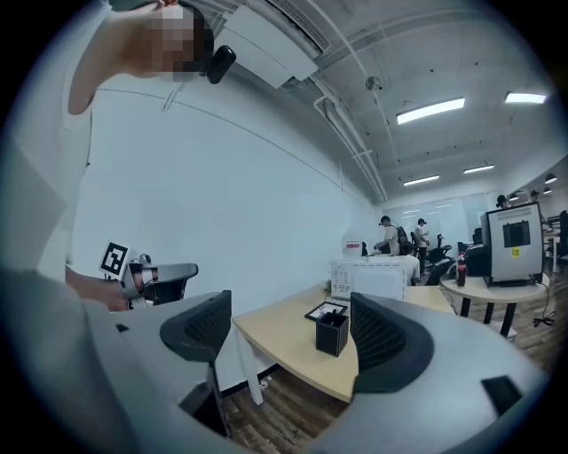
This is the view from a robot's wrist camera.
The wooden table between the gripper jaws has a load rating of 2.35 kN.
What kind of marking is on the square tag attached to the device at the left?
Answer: The tag has a black-and-white blocky marker pattern on it.
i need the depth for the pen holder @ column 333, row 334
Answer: approx. 0.350 metres
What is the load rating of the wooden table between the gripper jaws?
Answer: The load rating of the wooden table is 2.35 kN.
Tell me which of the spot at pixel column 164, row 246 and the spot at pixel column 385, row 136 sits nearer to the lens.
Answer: the spot at pixel column 164, row 246
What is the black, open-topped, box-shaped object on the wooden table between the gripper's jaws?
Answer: It is a black pen holder.
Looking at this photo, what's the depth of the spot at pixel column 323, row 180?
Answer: approx. 1.897 metres
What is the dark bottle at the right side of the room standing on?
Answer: The dark bottle is standing on a light-coloured table.
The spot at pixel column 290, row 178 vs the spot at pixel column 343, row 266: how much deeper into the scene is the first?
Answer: approx. 0.555 metres
